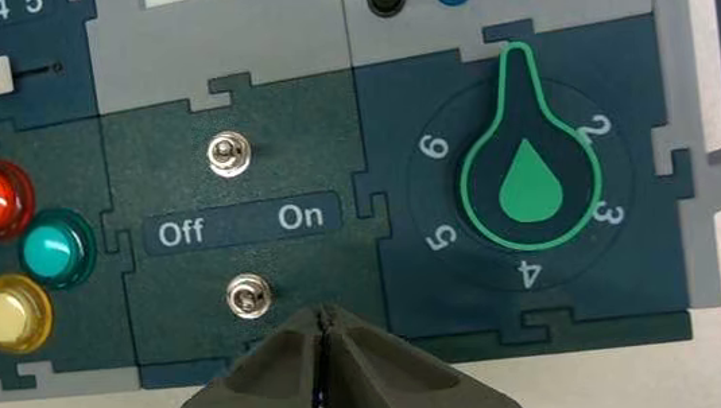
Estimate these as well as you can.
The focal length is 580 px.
Operator: Compute the depth of the bottom switch in camera coordinates. Answer in metres.
Robot: 0.209
Operator: Pixel (609,257) is how far from pixel (214,342) in metres?
Robot: 0.143
Operator: At which pixel can you see a green knob, and how far away, in metres?
Robot: (528,164), 0.185m
Operator: So how far away from us is pixel (26,302) in this picture in metres?
Robot: 0.210
